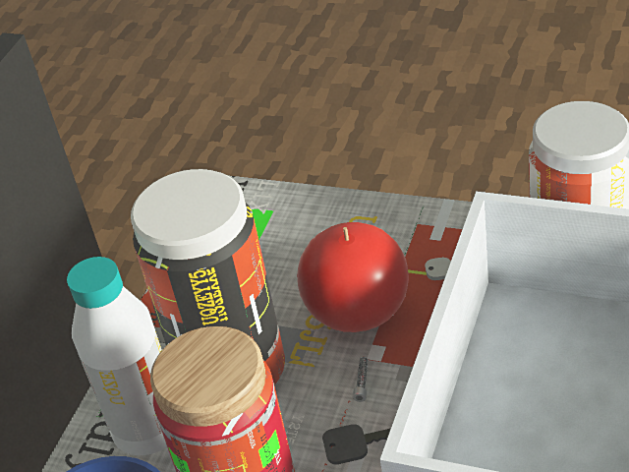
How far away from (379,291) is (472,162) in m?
1.528

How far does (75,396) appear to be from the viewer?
1093mm

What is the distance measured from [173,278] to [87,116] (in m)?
1.931

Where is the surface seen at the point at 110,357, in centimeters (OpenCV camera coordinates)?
(-12.1, 7.2, 69.8)

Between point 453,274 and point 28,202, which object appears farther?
point 28,202

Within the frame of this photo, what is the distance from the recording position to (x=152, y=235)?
0.686 meters

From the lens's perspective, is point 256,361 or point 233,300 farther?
point 233,300

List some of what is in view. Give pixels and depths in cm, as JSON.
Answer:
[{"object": "key", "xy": [349, 442], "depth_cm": 74.3}, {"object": "jar", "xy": [218, 404], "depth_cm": 61.3}]

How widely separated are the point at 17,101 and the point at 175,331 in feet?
1.026

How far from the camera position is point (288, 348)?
2.671 feet

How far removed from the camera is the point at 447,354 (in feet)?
2.399

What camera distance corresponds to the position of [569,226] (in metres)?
0.770

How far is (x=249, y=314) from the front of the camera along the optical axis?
2.395 feet

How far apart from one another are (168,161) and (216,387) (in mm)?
1812

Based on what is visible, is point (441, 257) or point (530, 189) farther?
point (441, 257)

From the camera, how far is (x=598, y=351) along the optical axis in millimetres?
771

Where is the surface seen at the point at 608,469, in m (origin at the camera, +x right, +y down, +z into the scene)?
(0.176, 0.140, 0.703)

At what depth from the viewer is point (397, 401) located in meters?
0.766
